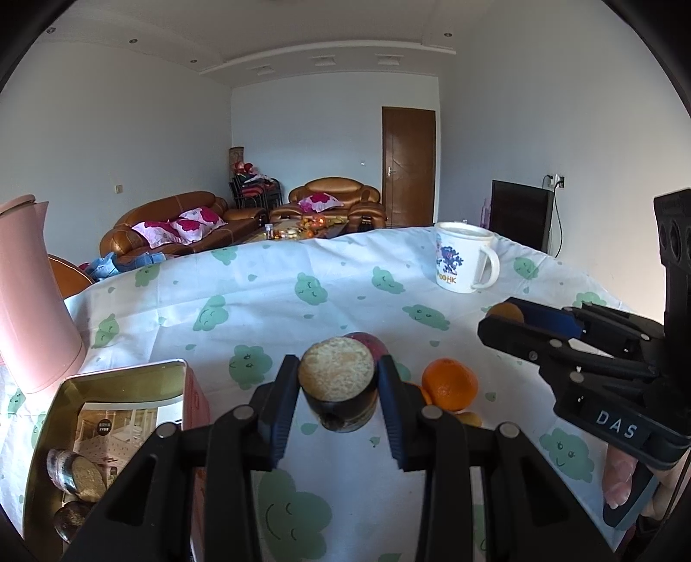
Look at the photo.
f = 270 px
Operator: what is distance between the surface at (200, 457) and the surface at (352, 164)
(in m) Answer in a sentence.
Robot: The estimated distance from the surface at (352, 164) to the surface at (200, 457) is 4.37 m.
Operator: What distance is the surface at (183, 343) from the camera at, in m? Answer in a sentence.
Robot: Seen from the camera, the surface at (183, 343) lies at a depth of 0.27 m.
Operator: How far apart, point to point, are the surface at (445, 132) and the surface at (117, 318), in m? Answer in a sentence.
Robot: The straight-line distance between the surface at (445, 132) and the surface at (117, 318) is 4.31 m.
